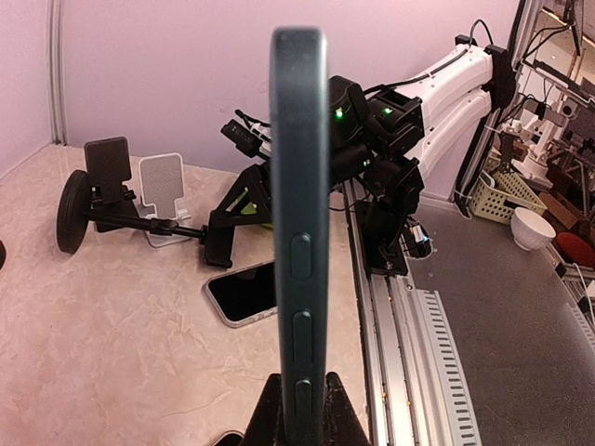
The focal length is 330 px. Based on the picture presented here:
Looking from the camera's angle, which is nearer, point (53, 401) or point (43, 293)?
point (53, 401)

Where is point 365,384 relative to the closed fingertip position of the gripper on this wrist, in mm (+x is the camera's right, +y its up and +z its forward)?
(74, -129, 239)

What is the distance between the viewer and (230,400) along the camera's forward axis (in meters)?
0.28

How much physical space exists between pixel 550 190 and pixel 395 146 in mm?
3420

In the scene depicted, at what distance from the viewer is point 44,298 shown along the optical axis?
1.030 ft

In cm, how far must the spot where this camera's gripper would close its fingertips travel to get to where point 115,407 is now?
26.3

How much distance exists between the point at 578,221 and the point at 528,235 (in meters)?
2.48

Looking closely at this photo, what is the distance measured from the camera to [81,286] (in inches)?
13.67

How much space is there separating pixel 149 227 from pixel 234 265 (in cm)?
12.8

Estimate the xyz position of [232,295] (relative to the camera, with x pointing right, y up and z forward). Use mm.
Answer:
(-79, -86, 387)

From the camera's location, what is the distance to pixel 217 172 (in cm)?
64.0

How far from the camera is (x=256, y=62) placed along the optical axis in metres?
0.60

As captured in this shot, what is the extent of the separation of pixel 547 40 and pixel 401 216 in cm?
50.7

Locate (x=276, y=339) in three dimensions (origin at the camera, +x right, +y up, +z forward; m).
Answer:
(-0.025, -0.132, 0.357)

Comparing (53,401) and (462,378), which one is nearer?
(53,401)

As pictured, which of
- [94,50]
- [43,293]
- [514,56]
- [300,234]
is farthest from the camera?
[94,50]

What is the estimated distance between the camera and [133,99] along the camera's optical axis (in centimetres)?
64.1

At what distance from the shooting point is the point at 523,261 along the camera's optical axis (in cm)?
59.2

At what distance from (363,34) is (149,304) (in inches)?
23.21

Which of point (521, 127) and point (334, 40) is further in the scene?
point (521, 127)

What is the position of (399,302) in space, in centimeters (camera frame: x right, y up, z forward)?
(14.1, -11.0, 43.8)

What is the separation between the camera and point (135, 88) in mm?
627

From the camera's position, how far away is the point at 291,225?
0.05 metres

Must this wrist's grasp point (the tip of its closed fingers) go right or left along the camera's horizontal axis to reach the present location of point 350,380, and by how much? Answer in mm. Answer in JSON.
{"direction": "right", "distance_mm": 55}

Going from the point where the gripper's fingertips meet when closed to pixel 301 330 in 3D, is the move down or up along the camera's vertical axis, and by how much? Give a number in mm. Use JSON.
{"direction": "up", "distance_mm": 34}

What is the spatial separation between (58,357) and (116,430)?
0.11m

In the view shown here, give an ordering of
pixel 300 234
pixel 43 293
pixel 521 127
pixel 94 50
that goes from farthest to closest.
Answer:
pixel 521 127 → pixel 94 50 → pixel 43 293 → pixel 300 234
